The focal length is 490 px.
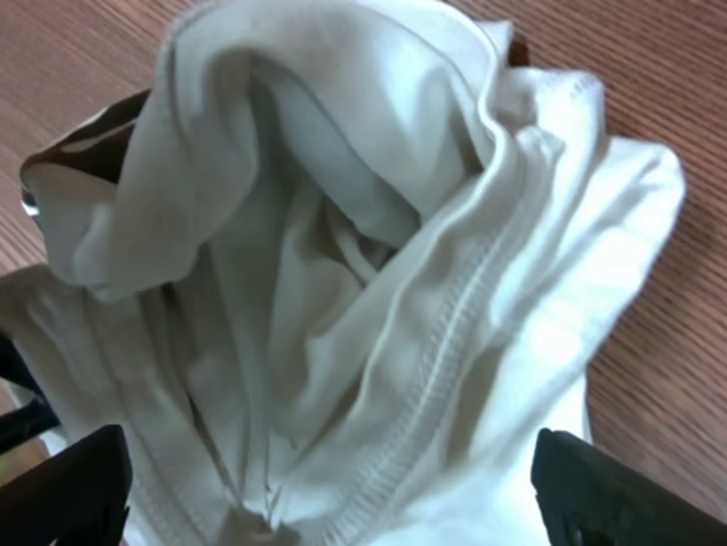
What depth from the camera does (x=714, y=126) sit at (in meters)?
0.142

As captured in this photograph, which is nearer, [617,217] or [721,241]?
[617,217]

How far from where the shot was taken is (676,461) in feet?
0.520

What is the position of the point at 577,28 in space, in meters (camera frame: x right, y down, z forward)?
(0.064, -0.073, 0.149)

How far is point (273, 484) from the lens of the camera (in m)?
0.145

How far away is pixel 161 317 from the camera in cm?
14.5

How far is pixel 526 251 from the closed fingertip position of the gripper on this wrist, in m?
0.067

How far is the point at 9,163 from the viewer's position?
0.799 ft

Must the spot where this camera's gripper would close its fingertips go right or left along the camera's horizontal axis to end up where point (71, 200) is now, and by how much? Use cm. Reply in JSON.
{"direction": "left", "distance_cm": 6.8}

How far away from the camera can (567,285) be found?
126 millimetres

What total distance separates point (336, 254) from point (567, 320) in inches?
2.53

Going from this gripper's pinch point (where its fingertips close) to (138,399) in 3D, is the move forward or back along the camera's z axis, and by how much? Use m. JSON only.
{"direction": "forward", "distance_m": 0.045}

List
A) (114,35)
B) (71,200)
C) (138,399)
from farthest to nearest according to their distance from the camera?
(114,35)
(138,399)
(71,200)

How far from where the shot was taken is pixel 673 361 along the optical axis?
0.507 ft

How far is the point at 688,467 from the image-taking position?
15.8 centimetres

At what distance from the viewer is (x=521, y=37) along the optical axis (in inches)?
6.08

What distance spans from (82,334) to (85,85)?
0.142m

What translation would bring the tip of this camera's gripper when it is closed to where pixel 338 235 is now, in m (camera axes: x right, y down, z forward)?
(-0.003, -0.045, 0.049)

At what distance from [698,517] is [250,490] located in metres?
0.118

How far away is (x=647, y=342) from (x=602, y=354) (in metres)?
0.013

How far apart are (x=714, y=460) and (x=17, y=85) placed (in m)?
0.327

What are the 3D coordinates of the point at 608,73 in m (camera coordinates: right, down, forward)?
(0.073, -0.059, 0.148)

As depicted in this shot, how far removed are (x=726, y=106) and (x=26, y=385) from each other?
21.0cm

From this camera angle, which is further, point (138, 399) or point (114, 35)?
point (114, 35)

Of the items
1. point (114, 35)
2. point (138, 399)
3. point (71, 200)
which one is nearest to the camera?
point (71, 200)

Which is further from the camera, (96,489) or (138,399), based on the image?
(138,399)

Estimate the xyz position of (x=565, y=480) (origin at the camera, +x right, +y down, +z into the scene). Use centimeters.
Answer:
(3.4, 3.5, 8.5)
